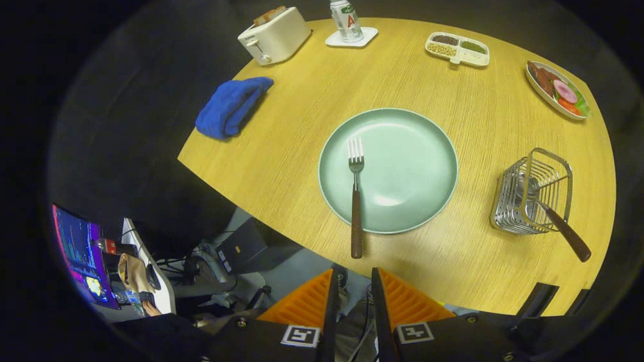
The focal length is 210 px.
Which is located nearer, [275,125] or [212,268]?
[275,125]

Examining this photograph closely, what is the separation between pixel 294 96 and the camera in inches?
17.36

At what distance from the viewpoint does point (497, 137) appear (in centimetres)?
25.2

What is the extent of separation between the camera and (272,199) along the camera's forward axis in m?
0.363

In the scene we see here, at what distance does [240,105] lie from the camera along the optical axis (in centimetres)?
42.5

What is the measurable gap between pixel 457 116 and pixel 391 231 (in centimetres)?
25.3

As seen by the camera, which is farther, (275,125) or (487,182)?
(275,125)

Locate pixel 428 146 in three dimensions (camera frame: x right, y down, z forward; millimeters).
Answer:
(160, -62, 288)

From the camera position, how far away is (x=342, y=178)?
12.55 inches

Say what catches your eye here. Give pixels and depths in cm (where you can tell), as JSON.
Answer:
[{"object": "desk", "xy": [317, 118], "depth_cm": 39.2}, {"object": "wire holder", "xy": [534, 193]}, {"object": "plate", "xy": [411, 173], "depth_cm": 28.7}, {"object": "spoon", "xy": [557, 220]}, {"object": "fork", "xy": [355, 198], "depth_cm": 28.0}]

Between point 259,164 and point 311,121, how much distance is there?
0.138 m

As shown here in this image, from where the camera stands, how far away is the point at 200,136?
53.9cm

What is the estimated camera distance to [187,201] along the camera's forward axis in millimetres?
1043

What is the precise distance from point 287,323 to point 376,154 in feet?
0.948

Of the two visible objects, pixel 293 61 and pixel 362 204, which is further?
pixel 293 61

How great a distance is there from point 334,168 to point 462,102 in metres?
0.276

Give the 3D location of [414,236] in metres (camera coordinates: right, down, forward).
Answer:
(0.127, 0.089, 0.261)

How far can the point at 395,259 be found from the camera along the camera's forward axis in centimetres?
26.1
